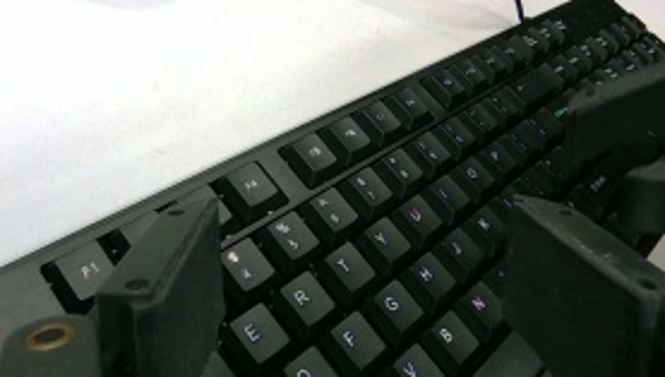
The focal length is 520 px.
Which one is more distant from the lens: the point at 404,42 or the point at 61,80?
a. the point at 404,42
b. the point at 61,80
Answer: a. the point at 404,42
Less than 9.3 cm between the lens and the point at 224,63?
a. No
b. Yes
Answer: a. No
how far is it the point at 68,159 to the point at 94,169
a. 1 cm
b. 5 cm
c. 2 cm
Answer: a. 1 cm
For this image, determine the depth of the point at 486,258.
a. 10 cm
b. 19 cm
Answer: b. 19 cm
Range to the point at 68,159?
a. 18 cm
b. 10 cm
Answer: a. 18 cm
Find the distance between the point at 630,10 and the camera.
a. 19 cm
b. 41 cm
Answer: b. 41 cm
